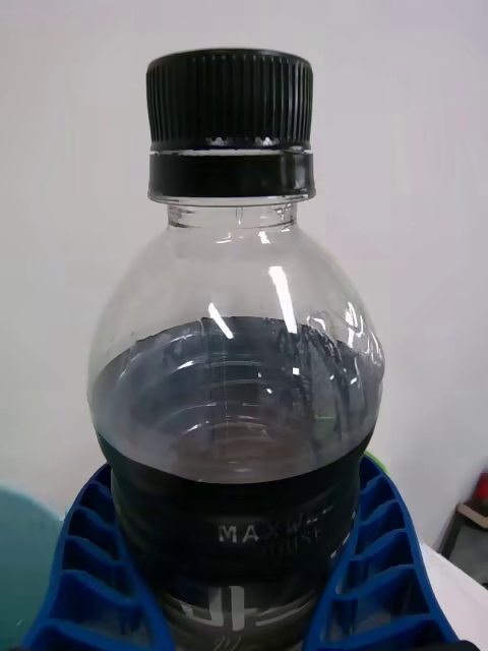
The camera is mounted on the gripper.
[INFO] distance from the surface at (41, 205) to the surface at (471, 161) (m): 0.73
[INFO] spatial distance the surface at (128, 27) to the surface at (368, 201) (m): 0.39
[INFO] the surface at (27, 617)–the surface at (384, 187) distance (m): 0.64
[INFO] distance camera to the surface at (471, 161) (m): 0.72
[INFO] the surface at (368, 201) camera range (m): 0.59
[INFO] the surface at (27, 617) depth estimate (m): 0.28
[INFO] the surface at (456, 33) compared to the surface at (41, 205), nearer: surface at (41, 205)
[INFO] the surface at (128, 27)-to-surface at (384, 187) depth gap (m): 0.27
